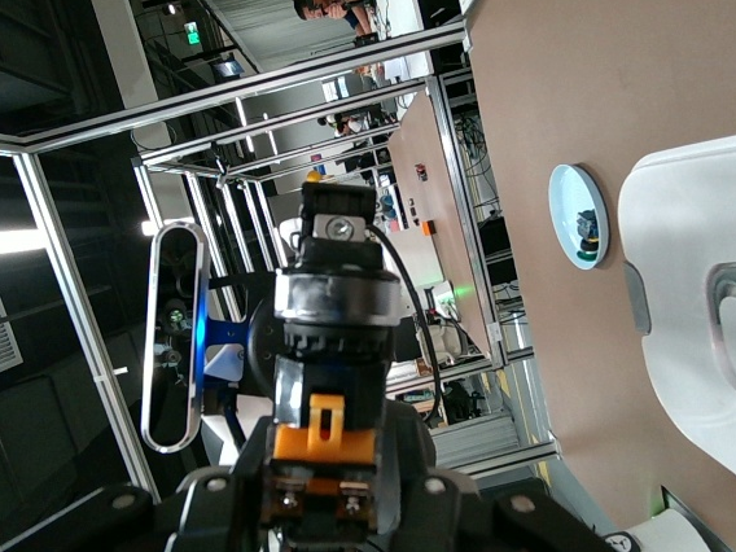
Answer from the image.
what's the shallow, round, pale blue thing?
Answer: it's a small dish or plate with something dark sitting in it.
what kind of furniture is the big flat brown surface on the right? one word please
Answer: table
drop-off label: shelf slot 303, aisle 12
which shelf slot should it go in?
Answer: it should go in shelf slot 303.
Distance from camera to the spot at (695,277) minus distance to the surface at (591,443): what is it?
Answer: about -742 mm
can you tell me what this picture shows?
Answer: it's a sideways view from a robot's wrist in a workshop-like space, with metal frames, a brown tabletop, a pale blue dish and a big white plastic object.
